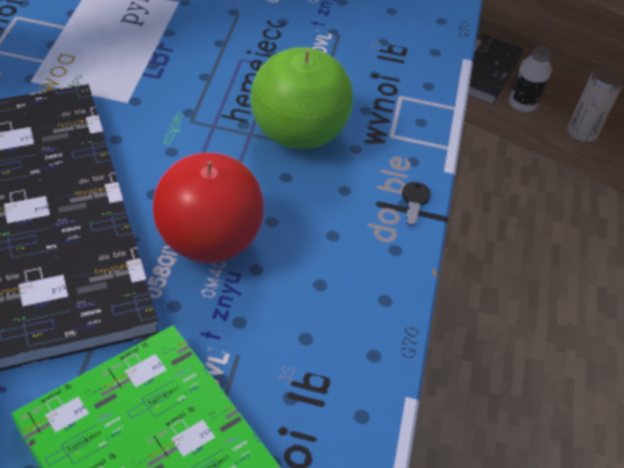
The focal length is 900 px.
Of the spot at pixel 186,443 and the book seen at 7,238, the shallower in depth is the spot at pixel 186,443.
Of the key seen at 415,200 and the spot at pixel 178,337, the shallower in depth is the spot at pixel 178,337.
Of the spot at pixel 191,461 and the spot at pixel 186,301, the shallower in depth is the spot at pixel 191,461.
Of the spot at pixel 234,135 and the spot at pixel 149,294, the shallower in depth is the spot at pixel 149,294.
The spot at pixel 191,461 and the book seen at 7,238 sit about 216 mm from each other.
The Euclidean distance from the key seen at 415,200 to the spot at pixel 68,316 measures 278 mm.
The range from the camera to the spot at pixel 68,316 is 589 mm.
